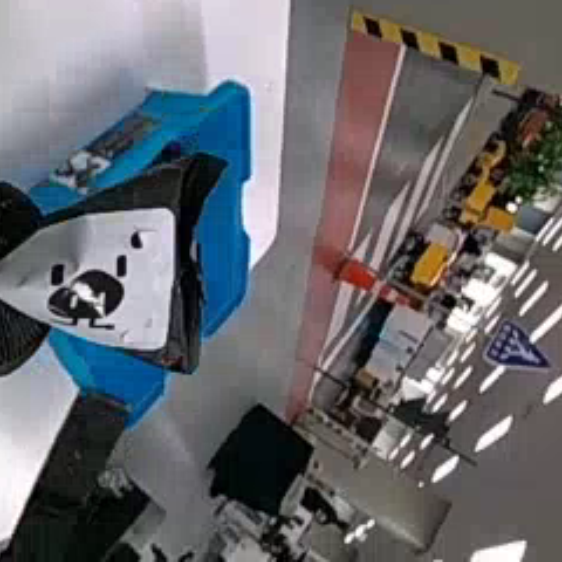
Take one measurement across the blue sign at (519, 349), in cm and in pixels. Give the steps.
True size: about 34.3 cm
Endpoints: (515, 368), (523, 331)
Size in the image = sqrt((523 - 515)^2 + (368 - 331)^2) = 38 px
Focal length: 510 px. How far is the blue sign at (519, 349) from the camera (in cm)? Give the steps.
Depth = focal length * true size / size in the image = 510 * 34.3 / 38 = 460.3 cm
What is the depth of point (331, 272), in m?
4.799
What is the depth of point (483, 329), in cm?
792.6
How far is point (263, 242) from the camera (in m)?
0.810
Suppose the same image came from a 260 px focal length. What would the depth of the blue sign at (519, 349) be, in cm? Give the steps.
Depth = focal length * true size / size in the image = 260 * 34.3 / 38 = 234.7 cm
